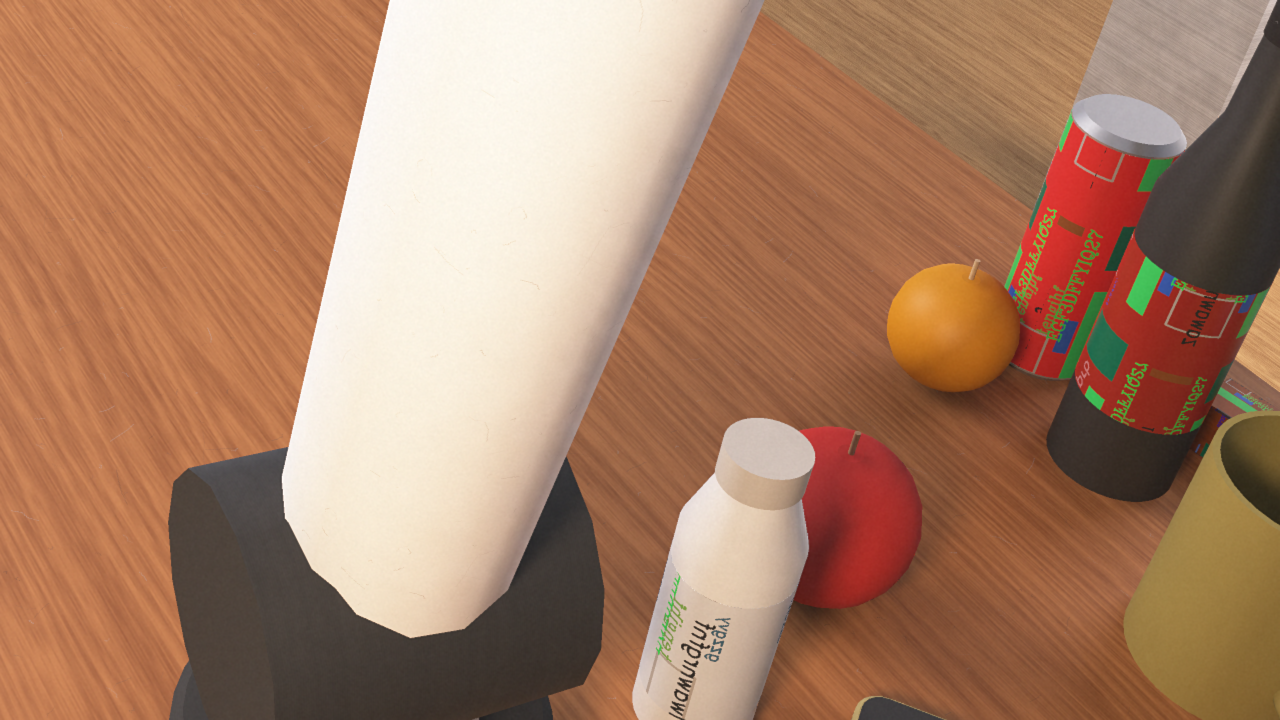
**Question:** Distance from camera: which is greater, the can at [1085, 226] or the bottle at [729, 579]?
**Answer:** can

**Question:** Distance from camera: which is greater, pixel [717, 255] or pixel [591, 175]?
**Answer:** pixel [717, 255]

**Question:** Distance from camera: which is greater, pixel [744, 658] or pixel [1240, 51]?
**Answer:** pixel [1240, 51]

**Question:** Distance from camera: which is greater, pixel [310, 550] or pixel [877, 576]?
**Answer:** pixel [877, 576]

